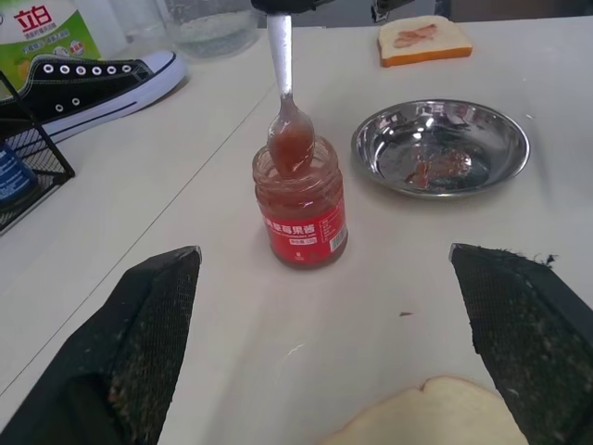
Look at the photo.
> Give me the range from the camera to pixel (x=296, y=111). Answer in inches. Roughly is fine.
8 in
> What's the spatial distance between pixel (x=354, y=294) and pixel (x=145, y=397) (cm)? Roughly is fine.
19 cm
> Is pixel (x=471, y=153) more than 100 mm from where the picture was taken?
Yep
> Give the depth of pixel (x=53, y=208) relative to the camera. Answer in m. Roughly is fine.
0.37 m
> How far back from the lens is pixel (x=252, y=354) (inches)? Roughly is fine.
9 in
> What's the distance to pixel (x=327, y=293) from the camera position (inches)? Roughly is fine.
10 in
